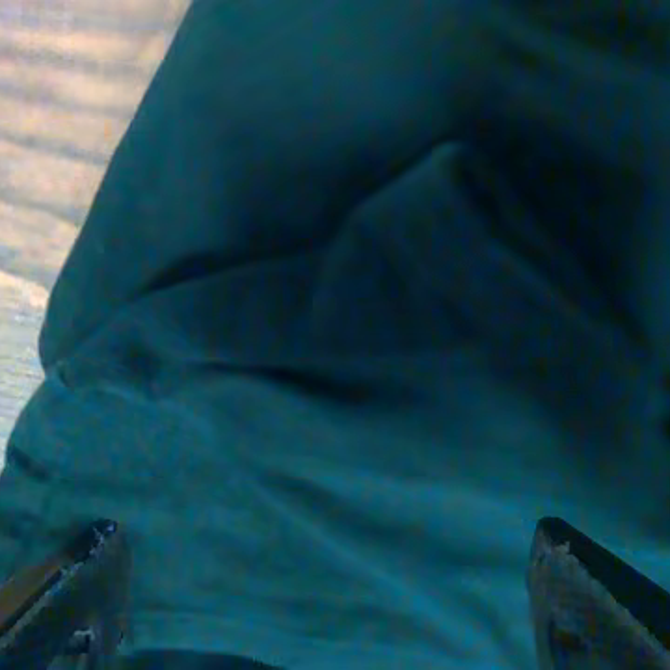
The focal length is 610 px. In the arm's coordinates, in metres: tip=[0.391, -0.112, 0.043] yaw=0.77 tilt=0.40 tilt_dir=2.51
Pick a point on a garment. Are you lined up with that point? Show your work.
Garment: at (360, 352)
Spot straight below the gripper: (328, 459)
Gap right in the image ≈ 0.007 m
Gap up in the image ≈ 0.026 m
Image right, in the arm's axes = (cos(yaw), sin(yaw)) = (cos(0.77), sin(0.77)) = (0.718, 0.696)
Image up, in the arm's axes = (-sin(yaw), cos(yaw)) = (-0.696, 0.718)
Move = gap right × image right + gap up × image up = 0.007 × (0.718, 0.696) + 0.026 × (-0.696, 0.718) = (-0.013, 0.024) m
Goal = tip + move = (0.391, -0.112) + (-0.013, 0.024) = (0.378, -0.088) m
Distance to move = √((-0.013)² + 0.024²) = 0.027 m
Lined up (within 0.02 m)? 0.027 ≥ 0.02, so no
